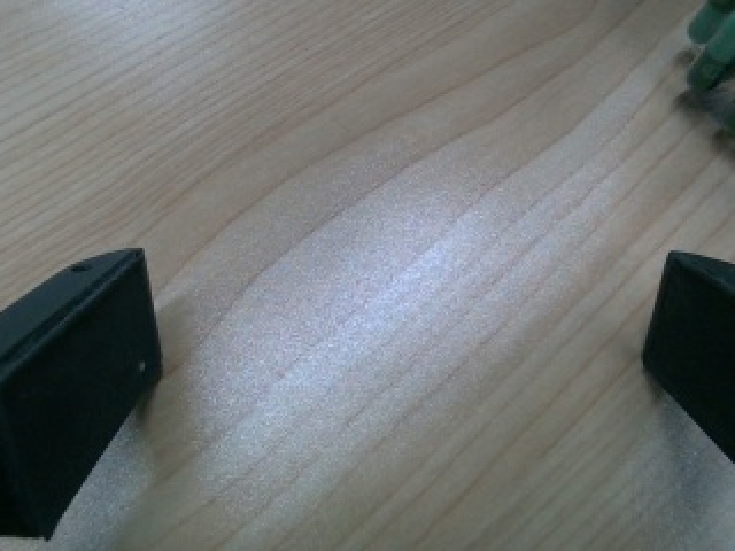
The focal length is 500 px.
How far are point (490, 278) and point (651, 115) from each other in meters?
0.06

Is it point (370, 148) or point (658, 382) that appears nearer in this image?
point (658, 382)

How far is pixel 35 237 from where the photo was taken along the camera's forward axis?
0.347 ft

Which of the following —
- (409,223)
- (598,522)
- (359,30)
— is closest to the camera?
(598,522)

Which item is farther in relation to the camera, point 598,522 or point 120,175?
point 120,175

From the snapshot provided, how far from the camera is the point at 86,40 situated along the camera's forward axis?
12.8 cm

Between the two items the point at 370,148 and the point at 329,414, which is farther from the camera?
the point at 370,148

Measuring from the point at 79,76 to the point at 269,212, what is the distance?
63 millimetres

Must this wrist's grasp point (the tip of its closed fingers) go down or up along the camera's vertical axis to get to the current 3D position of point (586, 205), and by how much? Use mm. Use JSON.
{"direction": "up", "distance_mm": 18}

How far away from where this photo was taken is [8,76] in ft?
0.40

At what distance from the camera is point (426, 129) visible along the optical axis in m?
0.12

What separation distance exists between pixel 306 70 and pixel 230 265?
0.06 meters

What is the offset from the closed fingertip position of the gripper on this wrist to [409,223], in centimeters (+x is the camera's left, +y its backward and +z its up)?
(0.1, 0.3, 1.3)

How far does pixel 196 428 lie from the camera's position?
9.1cm

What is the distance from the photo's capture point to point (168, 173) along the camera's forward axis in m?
0.11

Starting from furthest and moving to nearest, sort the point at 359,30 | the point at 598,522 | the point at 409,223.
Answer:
the point at 359,30 → the point at 409,223 → the point at 598,522

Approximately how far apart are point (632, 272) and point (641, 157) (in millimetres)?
30

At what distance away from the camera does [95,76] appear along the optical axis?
0.12 metres

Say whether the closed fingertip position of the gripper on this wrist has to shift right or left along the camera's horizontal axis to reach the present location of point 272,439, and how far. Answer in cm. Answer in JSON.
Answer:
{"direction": "left", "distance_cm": 2.8}

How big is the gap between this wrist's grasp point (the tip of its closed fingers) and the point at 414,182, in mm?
23

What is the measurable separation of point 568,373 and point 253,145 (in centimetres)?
8.4

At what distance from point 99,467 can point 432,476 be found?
0.195ft

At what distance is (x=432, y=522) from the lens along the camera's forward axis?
0.09m

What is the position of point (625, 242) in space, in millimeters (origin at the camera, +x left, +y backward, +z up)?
(-56, -107, 7)

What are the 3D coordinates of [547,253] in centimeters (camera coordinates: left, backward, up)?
(-3.8, -10.6, 0.5)

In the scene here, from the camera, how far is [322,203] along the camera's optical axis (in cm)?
11.0

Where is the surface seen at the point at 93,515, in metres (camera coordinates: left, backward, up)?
(0.047, -0.085, -0.041)
